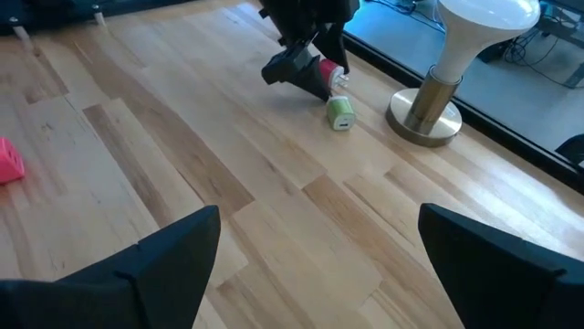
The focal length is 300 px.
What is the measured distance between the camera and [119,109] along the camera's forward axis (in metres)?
0.36

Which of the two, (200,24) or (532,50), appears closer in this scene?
(200,24)

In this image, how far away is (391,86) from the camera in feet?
1.56

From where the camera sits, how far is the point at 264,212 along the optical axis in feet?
0.97

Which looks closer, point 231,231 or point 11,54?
point 231,231

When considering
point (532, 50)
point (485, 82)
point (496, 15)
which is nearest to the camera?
point (496, 15)

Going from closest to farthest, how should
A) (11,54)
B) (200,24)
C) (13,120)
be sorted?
(13,120) → (11,54) → (200,24)

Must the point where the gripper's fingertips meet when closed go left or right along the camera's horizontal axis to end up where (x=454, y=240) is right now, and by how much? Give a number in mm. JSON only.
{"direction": "right", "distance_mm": 36}

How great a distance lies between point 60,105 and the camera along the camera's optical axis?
35.5cm

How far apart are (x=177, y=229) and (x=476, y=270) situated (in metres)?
0.08

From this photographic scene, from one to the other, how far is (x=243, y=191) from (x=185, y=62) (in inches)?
10.07

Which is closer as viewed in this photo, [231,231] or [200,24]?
[231,231]

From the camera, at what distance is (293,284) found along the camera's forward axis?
0.25m

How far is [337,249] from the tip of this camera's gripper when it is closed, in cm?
18.3

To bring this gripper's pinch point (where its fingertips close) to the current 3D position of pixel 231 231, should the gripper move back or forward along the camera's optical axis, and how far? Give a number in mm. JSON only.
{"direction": "forward", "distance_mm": 168}

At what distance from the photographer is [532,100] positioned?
2.29 metres

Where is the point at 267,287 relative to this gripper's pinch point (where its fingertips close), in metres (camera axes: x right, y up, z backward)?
(-0.036, -0.085, -0.140)

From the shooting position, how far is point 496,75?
247.2 cm

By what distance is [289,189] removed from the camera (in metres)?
0.32

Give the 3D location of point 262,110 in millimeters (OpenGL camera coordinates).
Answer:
(-48, 72, -397)

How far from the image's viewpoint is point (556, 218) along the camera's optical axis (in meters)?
0.34

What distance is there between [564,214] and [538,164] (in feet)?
0.25

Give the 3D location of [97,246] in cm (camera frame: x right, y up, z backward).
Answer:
(-17.4, -7.1, -25.2)

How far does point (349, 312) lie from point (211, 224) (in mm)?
194

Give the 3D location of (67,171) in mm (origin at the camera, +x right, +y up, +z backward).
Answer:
(-235, -8, -297)

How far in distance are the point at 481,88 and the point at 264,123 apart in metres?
2.49

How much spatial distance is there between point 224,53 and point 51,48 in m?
0.25
